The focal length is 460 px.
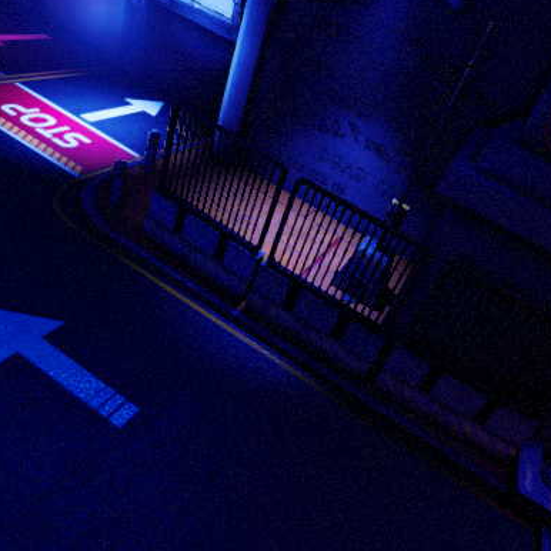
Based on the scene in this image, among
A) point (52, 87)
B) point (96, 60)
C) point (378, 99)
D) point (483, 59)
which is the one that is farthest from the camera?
point (96, 60)

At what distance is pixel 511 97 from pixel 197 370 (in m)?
7.84

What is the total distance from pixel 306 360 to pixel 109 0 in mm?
14321

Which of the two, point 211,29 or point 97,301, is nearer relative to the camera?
point 97,301

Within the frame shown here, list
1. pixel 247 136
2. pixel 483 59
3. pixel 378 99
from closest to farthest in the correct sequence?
pixel 483 59 → pixel 378 99 → pixel 247 136

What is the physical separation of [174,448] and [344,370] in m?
2.99

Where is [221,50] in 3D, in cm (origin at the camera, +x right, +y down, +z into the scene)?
(-165, -712, 1402)

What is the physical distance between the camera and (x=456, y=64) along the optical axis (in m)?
8.61

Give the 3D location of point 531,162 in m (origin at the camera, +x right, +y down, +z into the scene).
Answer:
(3.76, -1.65, 6.09)

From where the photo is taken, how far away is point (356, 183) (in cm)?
1107

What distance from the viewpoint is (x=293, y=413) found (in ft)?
24.8

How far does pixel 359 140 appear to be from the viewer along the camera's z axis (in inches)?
413

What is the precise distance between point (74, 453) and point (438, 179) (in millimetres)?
8371

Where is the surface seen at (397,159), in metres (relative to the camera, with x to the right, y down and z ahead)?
(2.90, -2.75, 10.22)

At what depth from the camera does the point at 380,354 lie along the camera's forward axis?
868 cm

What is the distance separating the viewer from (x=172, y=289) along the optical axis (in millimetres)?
8830

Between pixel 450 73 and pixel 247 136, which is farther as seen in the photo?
pixel 247 136

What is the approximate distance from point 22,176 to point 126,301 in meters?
4.06

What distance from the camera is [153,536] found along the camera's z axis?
19.4 ft

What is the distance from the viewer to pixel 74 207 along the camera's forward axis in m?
9.79

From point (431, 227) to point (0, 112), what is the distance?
10.8 metres

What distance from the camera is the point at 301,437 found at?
286 inches

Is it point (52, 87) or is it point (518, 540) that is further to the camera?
point (52, 87)
